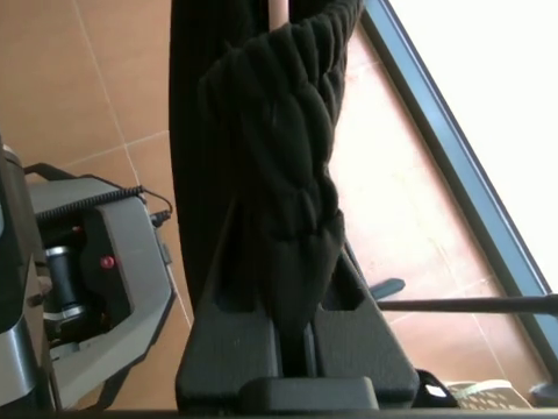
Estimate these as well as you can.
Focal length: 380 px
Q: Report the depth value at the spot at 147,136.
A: about 1.169 m
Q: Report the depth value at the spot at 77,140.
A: about 1.128 m
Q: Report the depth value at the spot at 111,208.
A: about 0.865 m
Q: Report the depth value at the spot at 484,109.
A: about 1.320 m
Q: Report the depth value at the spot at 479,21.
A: about 1.229 m
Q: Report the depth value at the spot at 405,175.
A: about 1.261 m
